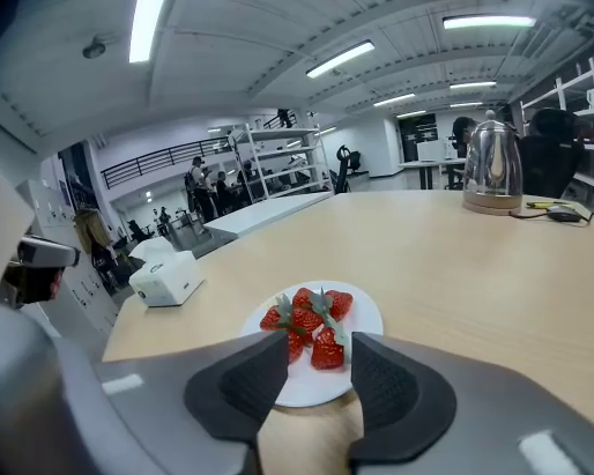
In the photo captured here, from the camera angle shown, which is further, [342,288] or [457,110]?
[457,110]

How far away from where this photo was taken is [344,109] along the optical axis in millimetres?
4842

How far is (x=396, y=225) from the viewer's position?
1.125ft

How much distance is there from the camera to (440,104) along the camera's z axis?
338.1 centimetres

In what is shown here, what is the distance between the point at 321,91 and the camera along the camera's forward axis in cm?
375.6

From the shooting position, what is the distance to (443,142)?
1440mm

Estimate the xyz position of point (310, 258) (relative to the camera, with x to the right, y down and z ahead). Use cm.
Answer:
(2.5, 3.9, 32.7)

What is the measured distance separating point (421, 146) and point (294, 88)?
319.5 centimetres

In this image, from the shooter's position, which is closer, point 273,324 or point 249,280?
point 273,324

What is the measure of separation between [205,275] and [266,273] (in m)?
0.185

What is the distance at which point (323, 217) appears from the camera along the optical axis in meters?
0.557

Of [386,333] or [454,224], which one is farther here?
[454,224]

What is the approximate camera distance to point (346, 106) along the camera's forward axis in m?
4.842

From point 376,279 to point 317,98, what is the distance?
5277 millimetres

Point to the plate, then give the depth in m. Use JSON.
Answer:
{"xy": [365, 317], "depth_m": 0.153}

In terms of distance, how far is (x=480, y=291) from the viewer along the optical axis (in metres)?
0.125

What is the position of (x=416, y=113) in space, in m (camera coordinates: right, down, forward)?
(3.502, -3.887, 3.992)

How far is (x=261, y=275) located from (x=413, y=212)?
393 mm
